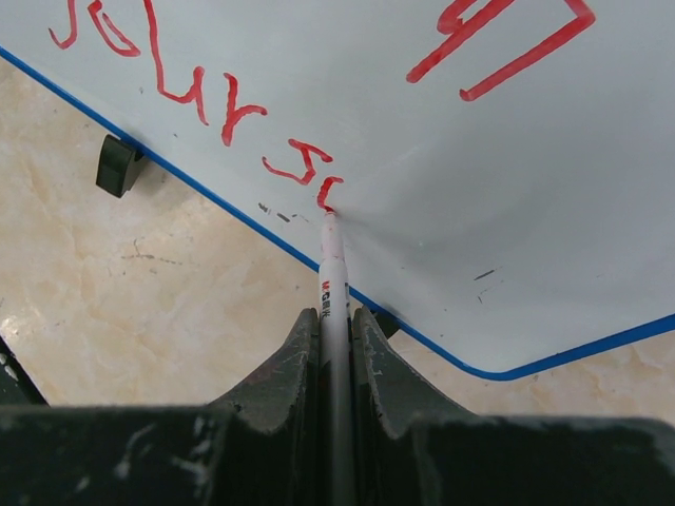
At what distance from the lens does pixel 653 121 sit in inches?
4.13

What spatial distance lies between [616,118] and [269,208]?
0.451 feet

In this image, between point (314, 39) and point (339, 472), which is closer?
point (339, 472)

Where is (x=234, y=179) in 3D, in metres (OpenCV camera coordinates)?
(-0.045, -0.032, 0.201)

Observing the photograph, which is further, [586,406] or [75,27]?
[586,406]

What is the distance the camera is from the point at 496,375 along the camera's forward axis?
8.61 inches

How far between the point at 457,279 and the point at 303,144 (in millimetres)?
79

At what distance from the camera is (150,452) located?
3.2cm

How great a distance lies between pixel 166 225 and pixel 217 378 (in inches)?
3.52

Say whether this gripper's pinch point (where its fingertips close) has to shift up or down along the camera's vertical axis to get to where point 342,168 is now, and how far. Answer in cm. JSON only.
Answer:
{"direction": "up", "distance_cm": 5.2}

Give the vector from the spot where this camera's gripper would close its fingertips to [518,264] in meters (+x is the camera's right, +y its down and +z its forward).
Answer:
(0.062, -0.018, 0.009)

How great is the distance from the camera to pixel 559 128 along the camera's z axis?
0.12m

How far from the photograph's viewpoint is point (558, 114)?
11.4 cm

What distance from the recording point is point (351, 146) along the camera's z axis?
0.15 meters

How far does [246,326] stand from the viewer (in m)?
0.25

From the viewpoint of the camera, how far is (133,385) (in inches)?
10.14

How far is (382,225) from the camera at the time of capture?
0.18 metres

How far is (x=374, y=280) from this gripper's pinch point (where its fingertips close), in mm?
61

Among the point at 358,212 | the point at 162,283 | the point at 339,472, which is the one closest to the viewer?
the point at 339,472

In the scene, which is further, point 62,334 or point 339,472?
point 62,334

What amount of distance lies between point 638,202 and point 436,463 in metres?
0.12

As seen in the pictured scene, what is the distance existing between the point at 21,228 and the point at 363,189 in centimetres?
19.6

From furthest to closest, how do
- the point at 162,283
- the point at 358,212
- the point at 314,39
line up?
the point at 162,283 > the point at 358,212 > the point at 314,39

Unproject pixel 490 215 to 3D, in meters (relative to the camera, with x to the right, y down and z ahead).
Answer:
(0.050, -0.012, 0.148)

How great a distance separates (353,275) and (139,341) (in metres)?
0.13

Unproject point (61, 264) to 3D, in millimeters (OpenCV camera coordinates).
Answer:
(-149, 6, 250)

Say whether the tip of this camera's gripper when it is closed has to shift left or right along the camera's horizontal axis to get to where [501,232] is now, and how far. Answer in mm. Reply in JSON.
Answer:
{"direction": "right", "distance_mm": 54}
